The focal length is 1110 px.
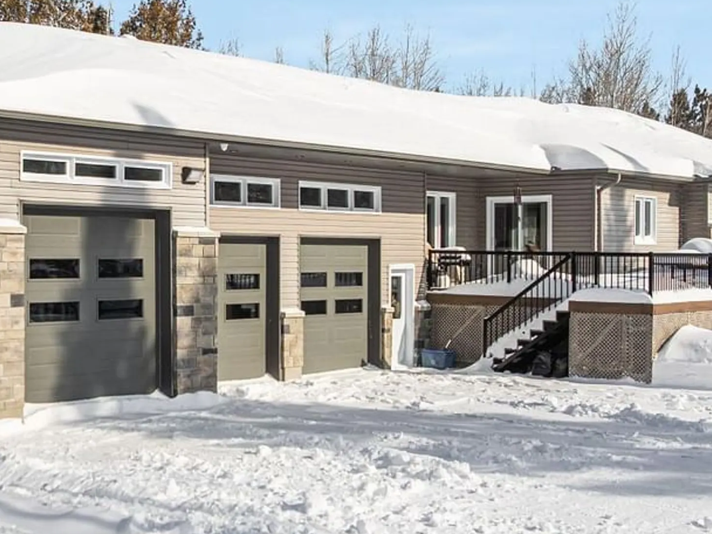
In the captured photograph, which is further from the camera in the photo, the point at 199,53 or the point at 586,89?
the point at 586,89

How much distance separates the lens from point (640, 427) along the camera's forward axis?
14601 mm

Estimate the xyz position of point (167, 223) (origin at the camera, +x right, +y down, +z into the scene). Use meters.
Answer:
(-2.65, -0.61, 15.47)

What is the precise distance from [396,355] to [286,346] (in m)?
3.42

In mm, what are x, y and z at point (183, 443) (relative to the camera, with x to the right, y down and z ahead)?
(-1903, 1959, 12178)

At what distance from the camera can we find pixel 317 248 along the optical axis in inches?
752

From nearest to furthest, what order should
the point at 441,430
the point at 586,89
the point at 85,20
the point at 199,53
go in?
1. the point at 441,430
2. the point at 199,53
3. the point at 85,20
4. the point at 586,89

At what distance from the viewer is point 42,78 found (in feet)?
44.7

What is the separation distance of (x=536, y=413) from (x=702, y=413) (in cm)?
215

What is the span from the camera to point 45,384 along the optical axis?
45.9 ft

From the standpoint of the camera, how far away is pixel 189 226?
1572 cm

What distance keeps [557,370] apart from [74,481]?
1220 cm

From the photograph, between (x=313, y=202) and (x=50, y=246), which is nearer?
(x=50, y=246)

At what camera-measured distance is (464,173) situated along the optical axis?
22744mm

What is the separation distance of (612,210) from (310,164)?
9.05 meters

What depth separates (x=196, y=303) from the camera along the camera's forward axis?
1580cm

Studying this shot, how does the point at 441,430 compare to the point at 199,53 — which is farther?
the point at 199,53

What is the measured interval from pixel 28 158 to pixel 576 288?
35.7ft

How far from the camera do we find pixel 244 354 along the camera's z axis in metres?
17.6

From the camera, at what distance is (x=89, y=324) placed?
14559 millimetres

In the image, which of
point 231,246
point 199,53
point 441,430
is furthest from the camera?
point 199,53

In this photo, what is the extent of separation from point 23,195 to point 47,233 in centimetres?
76

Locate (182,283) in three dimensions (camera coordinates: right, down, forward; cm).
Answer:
(-245, 24, 1557)
